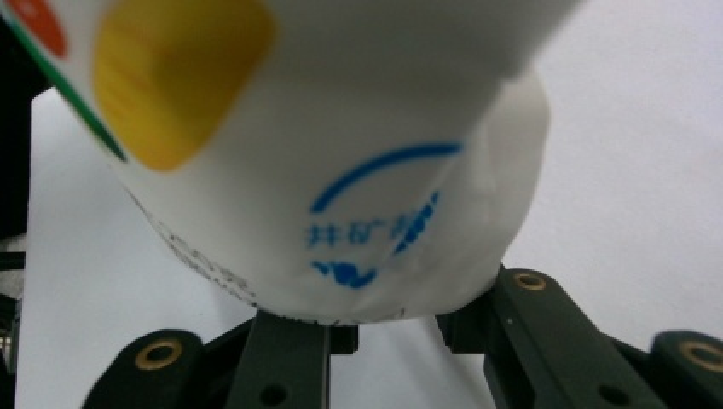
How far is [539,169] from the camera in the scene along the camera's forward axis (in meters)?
0.13

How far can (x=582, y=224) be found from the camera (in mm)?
118

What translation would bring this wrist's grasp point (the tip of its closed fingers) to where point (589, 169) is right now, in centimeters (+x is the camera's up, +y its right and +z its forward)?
(1.9, 7.1, 1.6)

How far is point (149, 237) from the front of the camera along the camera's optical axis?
0.542 ft

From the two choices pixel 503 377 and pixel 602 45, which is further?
pixel 602 45

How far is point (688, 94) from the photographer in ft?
0.45

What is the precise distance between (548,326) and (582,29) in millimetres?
166

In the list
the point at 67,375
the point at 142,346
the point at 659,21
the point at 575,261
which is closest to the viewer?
the point at 142,346

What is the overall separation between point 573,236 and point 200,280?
5.30 inches

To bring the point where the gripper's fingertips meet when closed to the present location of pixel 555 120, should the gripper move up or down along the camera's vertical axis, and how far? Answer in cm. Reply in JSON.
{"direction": "up", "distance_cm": 3.9}

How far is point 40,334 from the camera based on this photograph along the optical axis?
15.0 cm

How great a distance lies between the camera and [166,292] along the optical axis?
14.6 cm

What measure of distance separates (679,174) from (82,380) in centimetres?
21.7

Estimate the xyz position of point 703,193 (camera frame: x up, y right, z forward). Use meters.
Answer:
(0.003, 0.106, 0.114)

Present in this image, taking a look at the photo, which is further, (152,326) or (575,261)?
(152,326)

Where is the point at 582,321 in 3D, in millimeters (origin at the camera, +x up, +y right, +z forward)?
(-20, 37, 62)

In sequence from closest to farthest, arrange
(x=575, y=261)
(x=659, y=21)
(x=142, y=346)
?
(x=142, y=346), (x=575, y=261), (x=659, y=21)

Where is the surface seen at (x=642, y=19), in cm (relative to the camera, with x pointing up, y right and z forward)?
(8.3, 12.6, 16.5)

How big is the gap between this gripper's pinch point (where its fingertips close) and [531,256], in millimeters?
46

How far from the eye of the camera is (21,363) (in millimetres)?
144

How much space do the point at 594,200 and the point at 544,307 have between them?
74 mm

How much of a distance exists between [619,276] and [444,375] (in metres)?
0.06

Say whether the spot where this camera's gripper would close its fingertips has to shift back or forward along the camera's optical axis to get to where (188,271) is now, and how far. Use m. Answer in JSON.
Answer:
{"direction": "forward", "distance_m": 0.036}

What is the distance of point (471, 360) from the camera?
105 millimetres

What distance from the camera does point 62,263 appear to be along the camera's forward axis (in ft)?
0.56

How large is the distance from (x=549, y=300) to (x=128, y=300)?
0.501ft

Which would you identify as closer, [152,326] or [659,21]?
[152,326]
